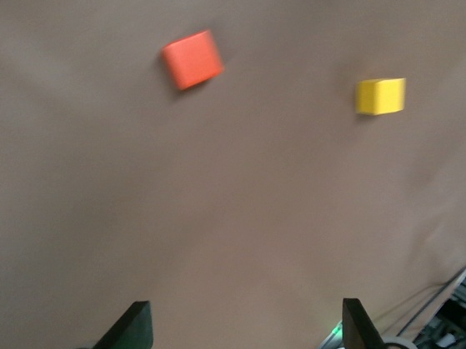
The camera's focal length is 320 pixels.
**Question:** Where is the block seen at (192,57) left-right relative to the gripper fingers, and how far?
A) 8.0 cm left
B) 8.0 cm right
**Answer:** A)

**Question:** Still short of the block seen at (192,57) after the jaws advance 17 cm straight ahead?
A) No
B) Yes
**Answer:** B)

